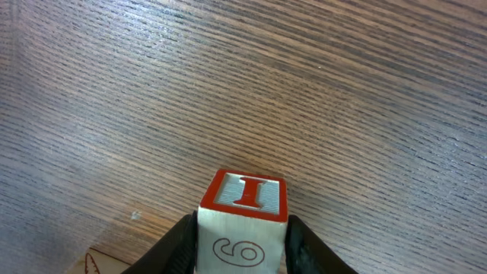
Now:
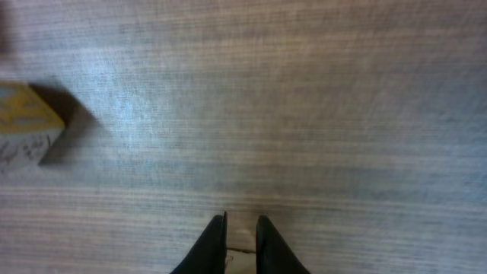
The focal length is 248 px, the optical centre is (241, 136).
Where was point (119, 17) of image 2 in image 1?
out of view
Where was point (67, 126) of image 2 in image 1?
out of view
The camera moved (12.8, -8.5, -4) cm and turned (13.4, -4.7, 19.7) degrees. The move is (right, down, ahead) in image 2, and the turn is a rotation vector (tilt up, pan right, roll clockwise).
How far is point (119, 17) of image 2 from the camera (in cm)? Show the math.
In image 1: out of view, so can't triangulate
Depth by eye ≈ 10.7 cm
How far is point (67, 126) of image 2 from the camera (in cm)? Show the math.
In image 1: out of view, so can't triangulate
Depth by eye ≈ 11.8 cm
